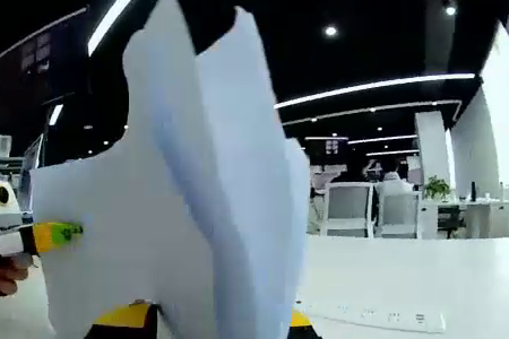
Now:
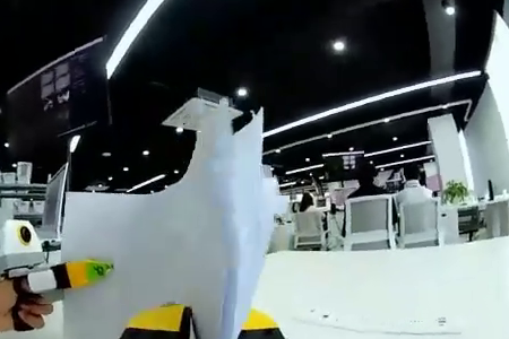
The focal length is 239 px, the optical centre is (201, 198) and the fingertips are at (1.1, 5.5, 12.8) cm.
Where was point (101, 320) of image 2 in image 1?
[77, 291]
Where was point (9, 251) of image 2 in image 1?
out of view
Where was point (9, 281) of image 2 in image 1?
out of view
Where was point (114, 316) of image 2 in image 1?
[91, 287]
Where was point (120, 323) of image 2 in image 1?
[97, 298]
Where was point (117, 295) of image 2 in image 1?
[92, 263]
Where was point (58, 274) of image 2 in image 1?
[25, 236]
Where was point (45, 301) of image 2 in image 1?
[19, 265]
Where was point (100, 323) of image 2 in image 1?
[77, 295]
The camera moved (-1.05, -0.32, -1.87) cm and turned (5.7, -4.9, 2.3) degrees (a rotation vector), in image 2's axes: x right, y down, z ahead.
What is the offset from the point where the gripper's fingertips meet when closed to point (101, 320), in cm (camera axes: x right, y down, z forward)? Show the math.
Match in image 1: (77, 291)
Lens distortion: too large to triangulate
Depth ≈ 22.9 cm
Right of the camera ≈ -11.5 cm
Down from the camera ≈ 13.9 cm
From the fingertips = (right, down, depth) - fingertips = (-11.5, 13.9, 22.9) - (1.1, 5.5, 12.8) = (-12.6, 8.4, 10.1) cm
Between the fingers? no
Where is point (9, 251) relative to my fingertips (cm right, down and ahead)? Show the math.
Match in image 1: out of view, so can't triangulate
Depth ≈ 21.6 cm
Right of the camera ≈ -23.5 cm
Down from the camera ≈ 6.5 cm
From the fingertips = (right, down, depth) - fingertips = (-23.5, 6.5, 21.6) - (1.1, 5.5, 12.8) = (-24.6, 1.0, 8.8) cm
Between the fingers? no
